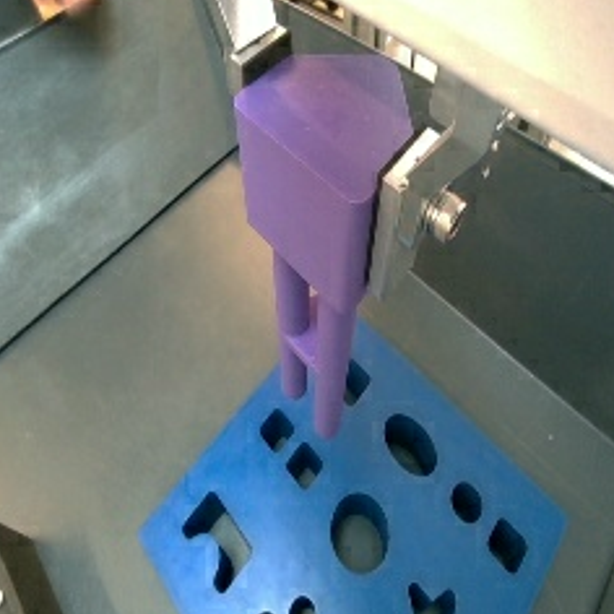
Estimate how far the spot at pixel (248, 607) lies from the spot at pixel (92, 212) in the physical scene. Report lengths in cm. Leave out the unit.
39.8
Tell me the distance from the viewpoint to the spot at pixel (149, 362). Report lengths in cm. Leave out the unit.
44.0
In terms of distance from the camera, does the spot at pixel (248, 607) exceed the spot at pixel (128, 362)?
no
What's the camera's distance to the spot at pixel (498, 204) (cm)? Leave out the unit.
34.7
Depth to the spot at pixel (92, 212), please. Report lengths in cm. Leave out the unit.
50.0
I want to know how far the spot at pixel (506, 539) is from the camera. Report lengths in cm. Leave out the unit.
31.4
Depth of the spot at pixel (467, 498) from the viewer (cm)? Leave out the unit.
32.3
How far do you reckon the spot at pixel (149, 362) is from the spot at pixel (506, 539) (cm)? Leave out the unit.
35.9
